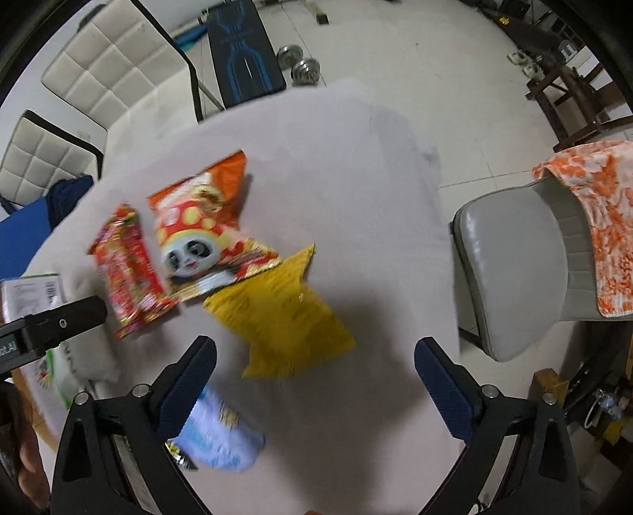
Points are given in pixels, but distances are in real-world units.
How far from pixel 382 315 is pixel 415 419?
9.9 cm

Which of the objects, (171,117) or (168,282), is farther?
(171,117)

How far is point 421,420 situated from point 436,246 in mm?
144

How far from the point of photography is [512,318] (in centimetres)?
41.0

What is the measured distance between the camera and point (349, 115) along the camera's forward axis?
0.545ft

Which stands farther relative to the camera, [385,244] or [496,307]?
[496,307]

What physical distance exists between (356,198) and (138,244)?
7.14 inches

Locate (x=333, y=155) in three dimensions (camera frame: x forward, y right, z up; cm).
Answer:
(16.6, 1.5, 8.4)

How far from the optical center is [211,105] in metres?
0.852

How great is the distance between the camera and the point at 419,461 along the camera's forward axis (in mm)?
162

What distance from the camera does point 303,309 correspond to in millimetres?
164

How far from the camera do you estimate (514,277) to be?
40.9cm

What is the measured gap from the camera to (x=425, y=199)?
17.0 centimetres

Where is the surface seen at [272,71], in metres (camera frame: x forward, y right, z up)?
(0.774, -0.172, 0.836)

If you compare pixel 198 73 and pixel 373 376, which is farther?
pixel 198 73

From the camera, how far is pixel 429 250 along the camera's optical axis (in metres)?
0.166

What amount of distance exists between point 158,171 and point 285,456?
281 mm
